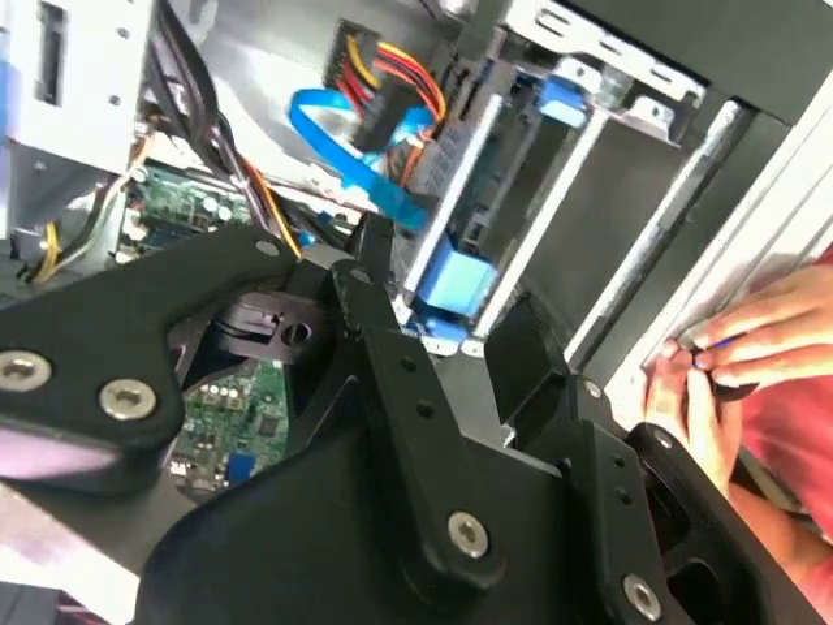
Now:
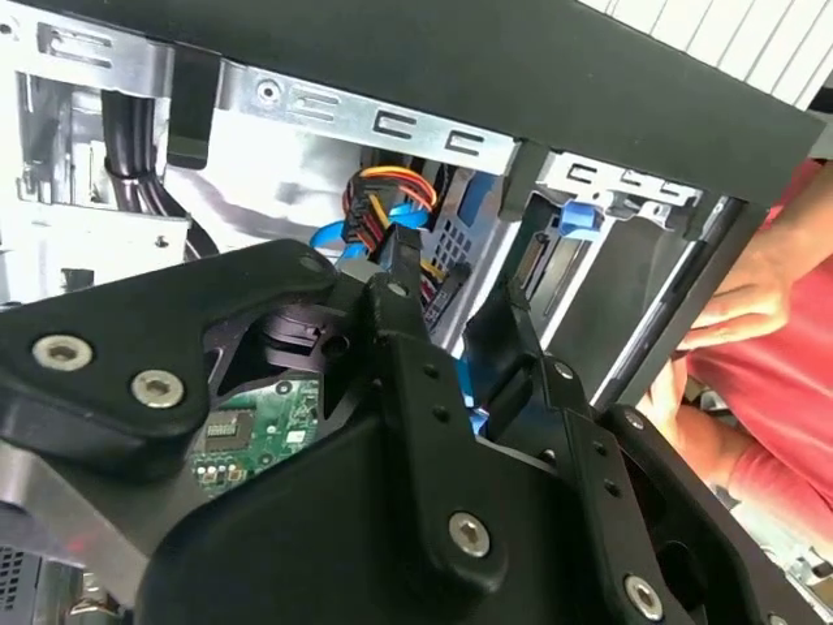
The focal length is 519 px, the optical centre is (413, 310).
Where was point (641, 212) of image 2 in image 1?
[635, 109]
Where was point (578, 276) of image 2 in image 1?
[563, 177]
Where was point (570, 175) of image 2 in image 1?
[538, 20]
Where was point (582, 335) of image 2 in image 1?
[585, 286]
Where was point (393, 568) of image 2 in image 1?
on the gripper
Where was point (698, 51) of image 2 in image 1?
hidden
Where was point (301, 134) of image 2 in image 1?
hidden
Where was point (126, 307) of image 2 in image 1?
on the gripper
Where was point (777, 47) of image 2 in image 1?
out of view
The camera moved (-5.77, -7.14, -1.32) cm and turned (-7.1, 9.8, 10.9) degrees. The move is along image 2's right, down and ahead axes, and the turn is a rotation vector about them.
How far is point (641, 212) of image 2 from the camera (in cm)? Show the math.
In image 1: (635, 109)
Lens distortion: small
With the camera's turn undone = (635, 109) rotated by (7.1, -9.8, -10.9) degrees = (499, 13)
Parallax in y = 13 - 212 = -199 px
Pixels from centre = 13 - 310 = -297 px
Depth = (focal length · move down - pixels from centre · move ahead) / parallax = (519 · (-7.14) - (-297) · (-1.32)) / (-199) = (-3705.66 - 392.04) / (-199) = -4097.7 / (-199) = 20.6 cm
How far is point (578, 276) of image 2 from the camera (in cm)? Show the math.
In image 1: (563, 177)
Lens distortion: small
With the camera's turn undone = (563, 177) rotated by (7.1, -9.8, -10.9) degrees = (441, 93)
Parallax in y = 93 - 276 = -183 px
Pixels from centre = 93 - 310 = -217 px
Depth = (focal length · move down - pixels from centre · move ahead) / parallax = (519 · (-7.14) - (-217) · (-1.32)) / (-183) = (-3705.66 - 286.44) / (-183) = -3992.1 / (-183) = 21.8 cm
